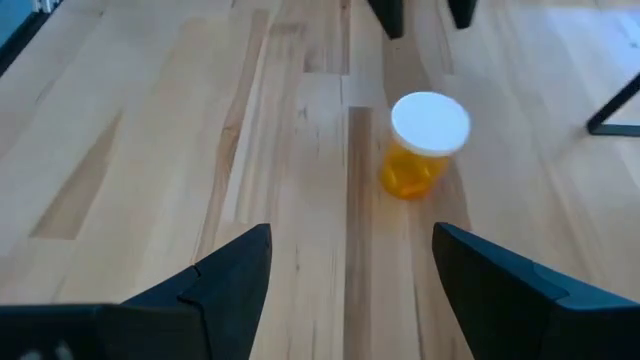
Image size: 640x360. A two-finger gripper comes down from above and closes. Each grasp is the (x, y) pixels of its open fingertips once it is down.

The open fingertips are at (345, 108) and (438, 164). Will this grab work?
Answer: No

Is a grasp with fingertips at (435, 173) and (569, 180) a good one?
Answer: No

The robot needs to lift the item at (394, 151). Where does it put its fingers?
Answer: [[370, 131], [466, 170]]

